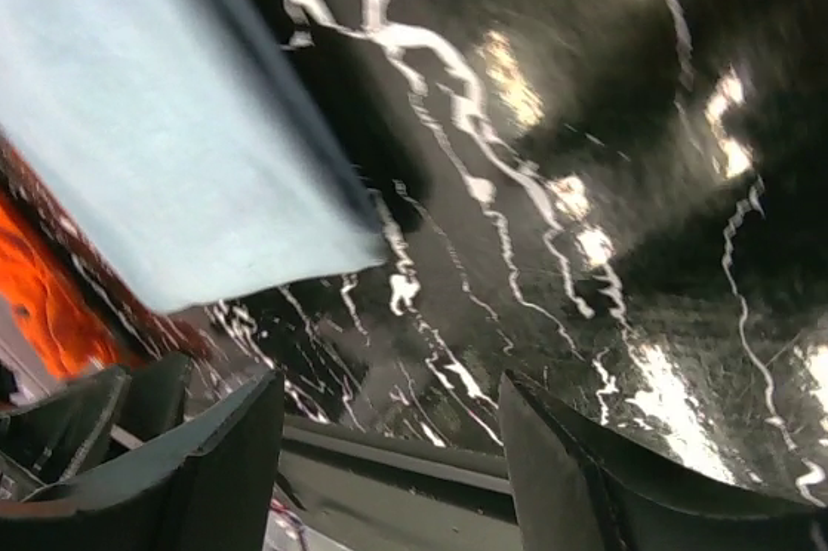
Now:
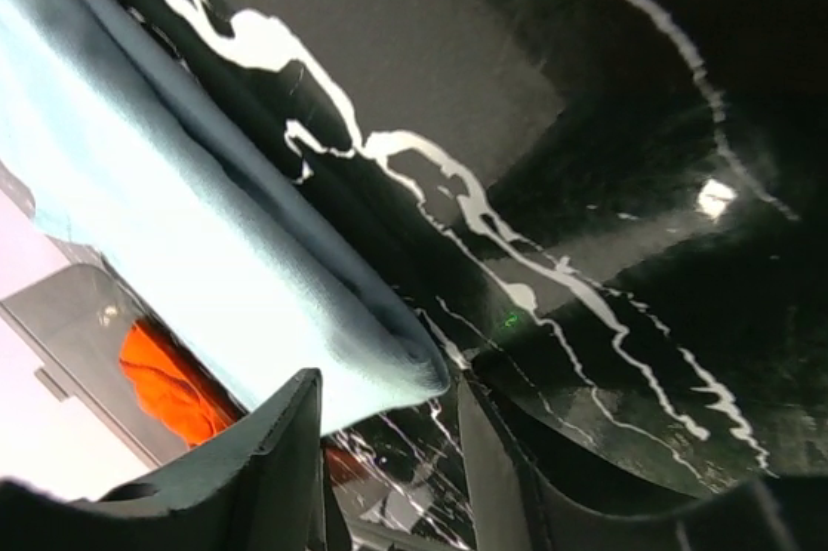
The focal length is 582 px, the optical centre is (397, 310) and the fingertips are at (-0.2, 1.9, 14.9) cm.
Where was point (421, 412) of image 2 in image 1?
[331, 285]
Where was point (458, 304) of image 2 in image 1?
[415, 189]
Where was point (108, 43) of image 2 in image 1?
out of view
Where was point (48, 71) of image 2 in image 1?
out of view
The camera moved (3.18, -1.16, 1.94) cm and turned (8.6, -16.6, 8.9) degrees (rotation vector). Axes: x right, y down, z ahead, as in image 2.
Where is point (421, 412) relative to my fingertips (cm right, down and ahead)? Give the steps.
Same point in image 1: (331, 285)
Lens distortion: small
With the camera's turn undone = (331, 285) rotated by (-8.6, 16.6, -8.9) degrees = (505, 370)
Disparity in x = 505 - 421 = 84 px
Pixels from centre = 505 - 397 = 108 px
Depth = (focal length · move right - pixels from centre · move ahead) / disparity = (582 · 3.18 - 108 · 1.94) / 84 = (1850.76 - 209.52) / 84 = 1641.24 / 84 = 19.5 cm
Right of the camera = (x - centre x) · depth / focal length = (421 - 397) · 19.5 / 582 = 0.8 cm
Down from the camera = (y - centre y) · depth / focal length = (412 - 310) · 19.5 / 582 = 3.4 cm
Offset = (right, down, depth) - fingertips = (0.8, 3.4, 19.5) - (-0.2, 1.9, 14.9) = (1.0, 1.5, 4.6) cm
If I closed now, would that point be between the fingertips? no
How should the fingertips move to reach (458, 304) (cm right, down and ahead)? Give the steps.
Same point in image 1: (415, 189)
Lens distortion: small
With the camera's turn undone = (415, 189) rotated by (-8.6, 16.6, -8.9) degrees = (575, 260)
Disparity in x = 575 - 458 = 117 px
Pixels from centre = 575 - 397 = 178 px
Depth = (focal length · move right - pixels from centre · move ahead) / disparity = (582 · 3.18 - 178 · 1.94) / 117 = (1850.76 - 345.32) / 117 = 1505.44 / 117 = 12.9 cm
Right of the camera = (x - centre x) · depth / focal length = (458 - 397) · 12.9 / 582 = 1.4 cm
Down from the camera = (y - centre y) · depth / focal length = (304 - 310) · 12.9 / 582 = -0.1 cm
Offset = (right, down, depth) - fingertips = (1.4, -0.1, 12.9) - (-0.2, 1.9, 14.9) = (1.6, -2.0, -2.0) cm
If I closed now, would that point be between the fingertips? no
